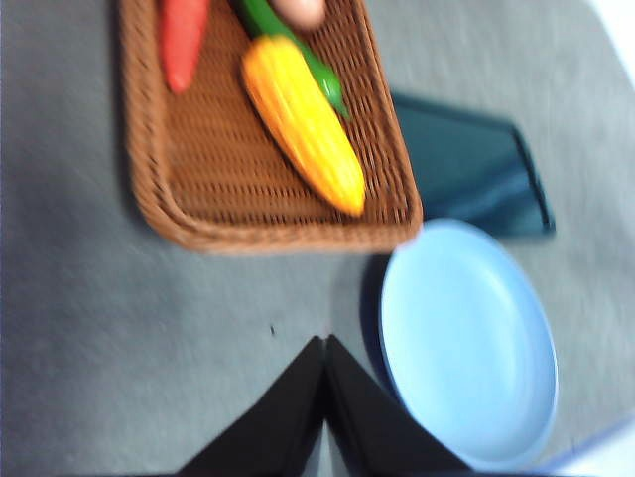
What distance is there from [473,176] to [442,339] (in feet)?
0.660

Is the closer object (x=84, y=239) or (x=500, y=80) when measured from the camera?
(x=84, y=239)

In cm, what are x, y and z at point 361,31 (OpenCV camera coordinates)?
(3.1, -17.6, 38.4)

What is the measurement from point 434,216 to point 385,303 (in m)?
0.121

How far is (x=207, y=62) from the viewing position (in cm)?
34.5

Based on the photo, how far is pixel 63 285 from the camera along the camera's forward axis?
24.9 cm

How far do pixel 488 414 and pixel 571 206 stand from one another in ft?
1.125

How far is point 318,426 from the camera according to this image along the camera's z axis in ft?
0.349

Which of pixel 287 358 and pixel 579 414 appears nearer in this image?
pixel 287 358

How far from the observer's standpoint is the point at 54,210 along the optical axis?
26.0cm

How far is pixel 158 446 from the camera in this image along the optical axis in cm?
24.5

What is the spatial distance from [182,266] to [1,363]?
0.105 m

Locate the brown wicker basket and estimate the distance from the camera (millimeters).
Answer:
(160, 190), 228 millimeters

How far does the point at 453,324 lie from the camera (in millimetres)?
395

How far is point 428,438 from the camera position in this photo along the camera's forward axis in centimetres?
7.4

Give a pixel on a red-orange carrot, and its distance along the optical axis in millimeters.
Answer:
(184, 41), 308 millimeters

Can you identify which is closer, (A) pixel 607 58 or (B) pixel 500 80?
(B) pixel 500 80

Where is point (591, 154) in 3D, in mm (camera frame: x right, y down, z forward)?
(405, -128, 689)

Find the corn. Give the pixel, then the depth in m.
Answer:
(303, 121), 0.317 m

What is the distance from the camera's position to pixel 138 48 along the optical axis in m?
0.256
